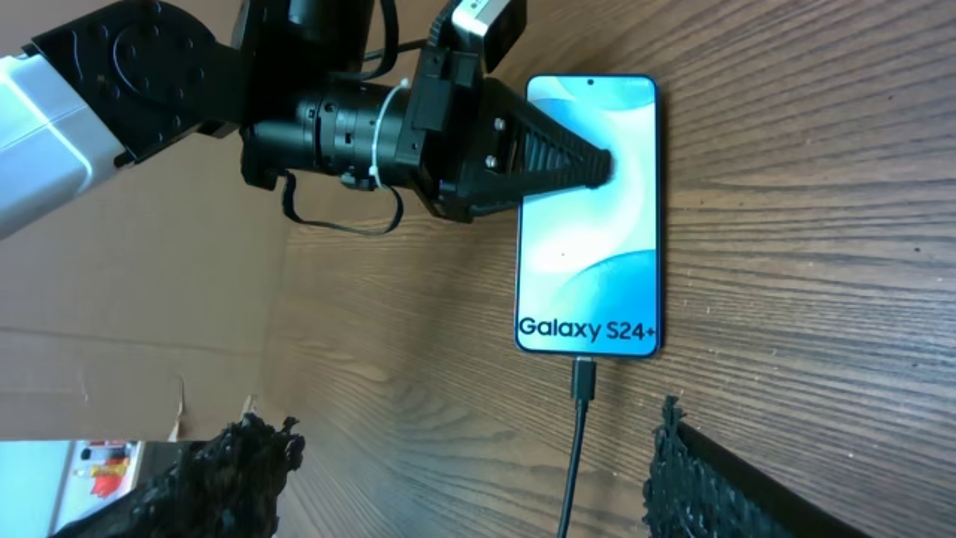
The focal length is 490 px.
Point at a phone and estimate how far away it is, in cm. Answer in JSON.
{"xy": [589, 229], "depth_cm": 26.5}
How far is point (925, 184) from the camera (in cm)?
18.3
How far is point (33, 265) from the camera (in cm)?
66.2
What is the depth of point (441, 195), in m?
0.261
